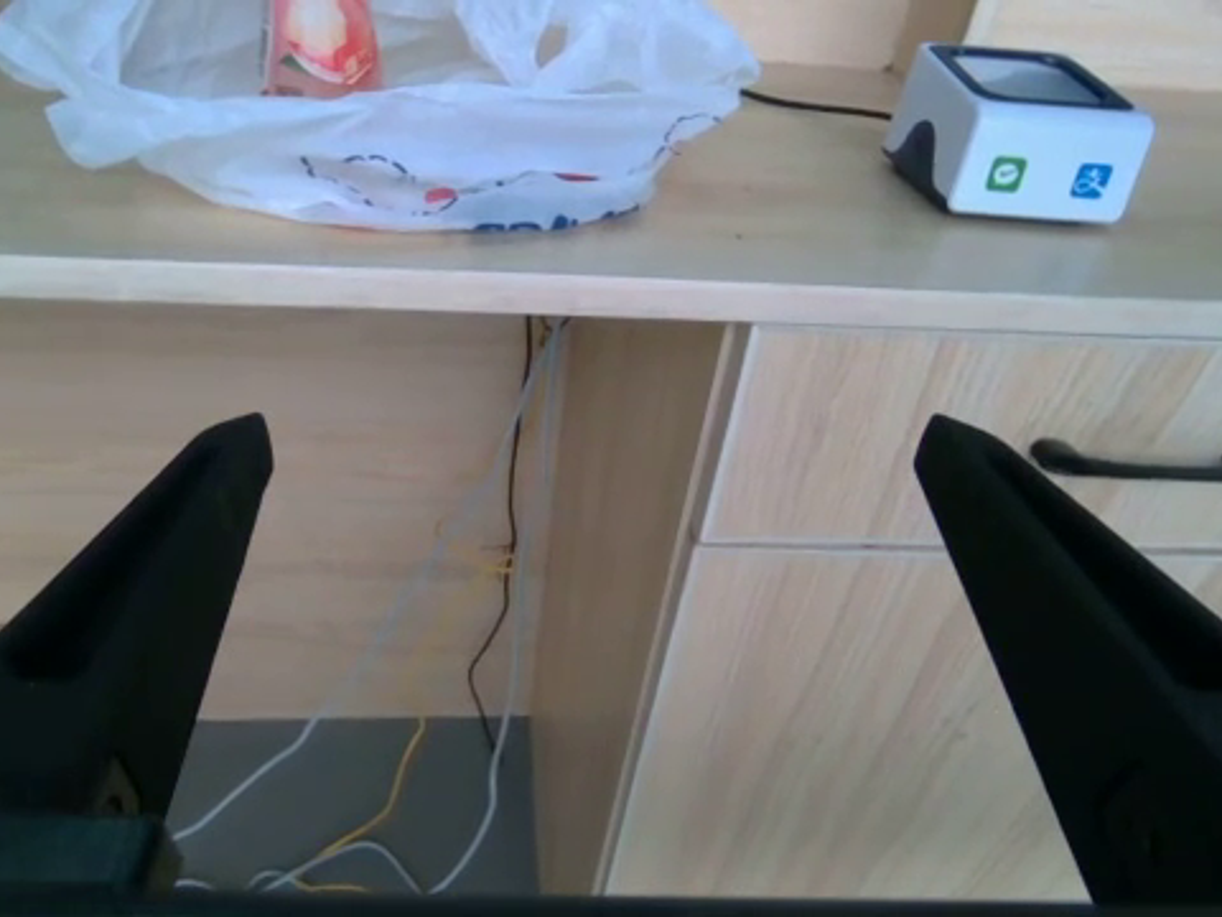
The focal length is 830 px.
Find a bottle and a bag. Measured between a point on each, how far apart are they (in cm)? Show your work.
Bottle: at (304, 62), depth ≈ 43.0 cm
Bag: at (355, 169), depth ≈ 36.4 cm
Difference across the image ≈ 9.2 cm
Depth difference = 43.0 - 36.4 = 6.6 cm
Distance = sqrt(difference across the image^2 + depth difference^2) = sqrt(9.2^2 + 6.6^2) = 11.3 cm
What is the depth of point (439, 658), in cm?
119.8
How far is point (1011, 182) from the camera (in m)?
0.44
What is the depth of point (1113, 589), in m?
0.10
